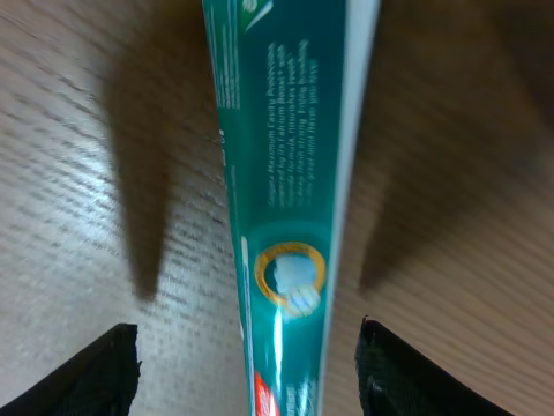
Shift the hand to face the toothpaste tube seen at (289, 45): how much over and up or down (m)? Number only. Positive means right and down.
[+0.009, -0.069]
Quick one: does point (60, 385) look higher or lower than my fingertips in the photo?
lower
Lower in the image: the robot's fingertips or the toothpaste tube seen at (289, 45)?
the robot's fingertips
